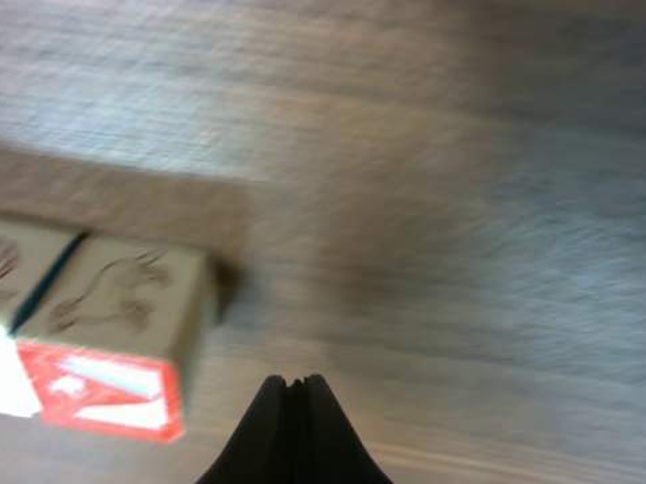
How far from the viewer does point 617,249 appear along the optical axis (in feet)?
0.29

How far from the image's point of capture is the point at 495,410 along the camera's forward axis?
12.8cm

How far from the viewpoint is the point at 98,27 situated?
6.6 centimetres

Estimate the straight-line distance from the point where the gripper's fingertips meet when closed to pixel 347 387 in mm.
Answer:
34

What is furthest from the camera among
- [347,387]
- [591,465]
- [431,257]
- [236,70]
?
[591,465]

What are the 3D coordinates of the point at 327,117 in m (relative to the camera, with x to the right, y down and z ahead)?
(0.001, -0.021, 0.074)

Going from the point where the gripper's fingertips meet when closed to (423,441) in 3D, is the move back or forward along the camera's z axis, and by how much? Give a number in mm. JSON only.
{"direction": "forward", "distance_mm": 48}

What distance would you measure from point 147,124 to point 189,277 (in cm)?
3.1

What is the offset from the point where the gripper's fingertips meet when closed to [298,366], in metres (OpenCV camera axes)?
(-0.001, 0.000, 0.025)

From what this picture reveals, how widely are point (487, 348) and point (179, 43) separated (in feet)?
0.32

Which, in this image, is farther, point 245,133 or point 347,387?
point 347,387

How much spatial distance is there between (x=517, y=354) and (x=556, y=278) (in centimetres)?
2.6

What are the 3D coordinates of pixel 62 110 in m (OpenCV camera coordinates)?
(-0.047, -0.024, 0.075)

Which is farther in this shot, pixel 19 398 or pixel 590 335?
pixel 590 335

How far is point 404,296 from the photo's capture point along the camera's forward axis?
10.1cm

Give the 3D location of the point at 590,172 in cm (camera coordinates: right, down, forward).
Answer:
(4.7, -1.2, 7.9)

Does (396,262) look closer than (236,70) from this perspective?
No

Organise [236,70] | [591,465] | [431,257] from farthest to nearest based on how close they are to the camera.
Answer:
[591,465] → [431,257] → [236,70]

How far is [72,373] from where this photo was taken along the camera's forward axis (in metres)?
0.08

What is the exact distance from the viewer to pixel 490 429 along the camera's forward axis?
135 millimetres

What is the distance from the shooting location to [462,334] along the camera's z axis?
0.353ft

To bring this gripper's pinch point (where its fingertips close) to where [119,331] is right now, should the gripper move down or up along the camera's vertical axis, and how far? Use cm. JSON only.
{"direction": "up", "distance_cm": 1.8}

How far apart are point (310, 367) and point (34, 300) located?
7.0 centimetres

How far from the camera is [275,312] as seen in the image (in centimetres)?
10.7

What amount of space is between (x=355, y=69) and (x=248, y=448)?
0.195ft

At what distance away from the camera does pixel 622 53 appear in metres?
0.07
